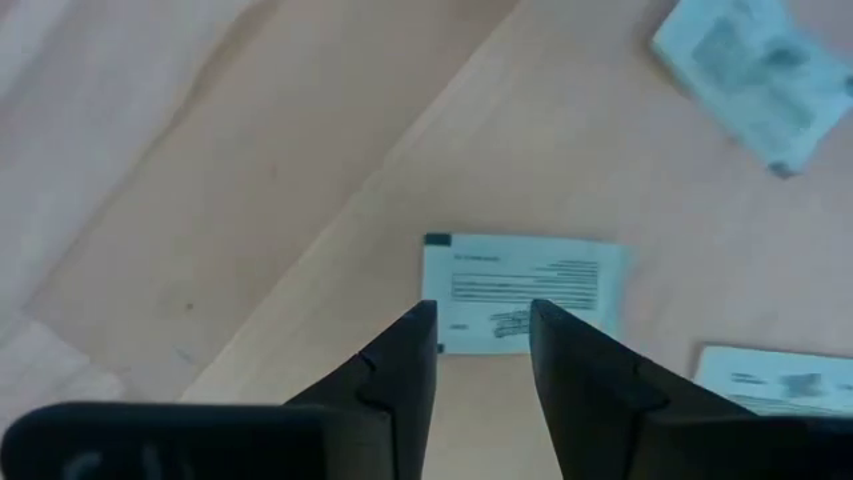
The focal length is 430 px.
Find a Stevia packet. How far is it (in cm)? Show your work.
Position in the image: (524, 290)
Endpoints: (421, 292), (620, 298)
Span in the image = √((620 − 421)² + (298 − 292)²) = 199 px
Actual span ≈ 5.9 cm
Depth = focal length × actual span ÷ span in the image = 430 × 5.9 ÷ 199 = 12.7 cm
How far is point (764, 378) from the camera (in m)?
0.135
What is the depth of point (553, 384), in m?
0.086
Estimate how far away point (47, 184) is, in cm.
11.1
